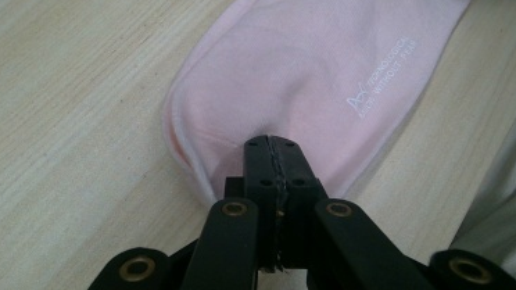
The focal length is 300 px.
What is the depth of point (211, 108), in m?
0.098
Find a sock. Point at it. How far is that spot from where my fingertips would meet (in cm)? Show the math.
Where the fingertips would meet: at (268, 167), depth ~ 11.4 cm
Sock: at (308, 67), depth ~ 12.6 cm
Forward = object depth - fingertip depth = 12.6 - 11.4 = 1.2 cm
Right of the fingertips ~ 1.8 cm
Down from the fingertips ~ -4.1 cm
Total distance = sqrt(forward**2 + right**2 + down**2) = sqrt(1.2**2 + 1.8**2 + (-4.1)**2) = 4.6 cm
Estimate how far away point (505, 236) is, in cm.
18.1
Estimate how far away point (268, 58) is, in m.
0.125
